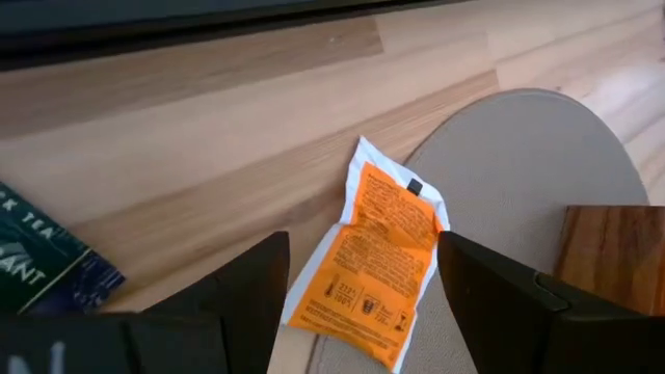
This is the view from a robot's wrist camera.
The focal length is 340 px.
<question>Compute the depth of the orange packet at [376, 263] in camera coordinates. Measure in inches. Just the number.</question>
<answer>5.1</answer>
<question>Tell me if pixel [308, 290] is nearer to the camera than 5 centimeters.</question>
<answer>No.</answer>
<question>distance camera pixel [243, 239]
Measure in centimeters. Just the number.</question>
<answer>11.3</answer>
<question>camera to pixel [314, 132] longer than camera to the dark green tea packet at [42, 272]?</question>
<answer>Yes.</answer>
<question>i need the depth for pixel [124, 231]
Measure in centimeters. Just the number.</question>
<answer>9.5</answer>
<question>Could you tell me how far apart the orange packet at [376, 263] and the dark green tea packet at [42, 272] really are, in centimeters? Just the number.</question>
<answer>10.1</answer>
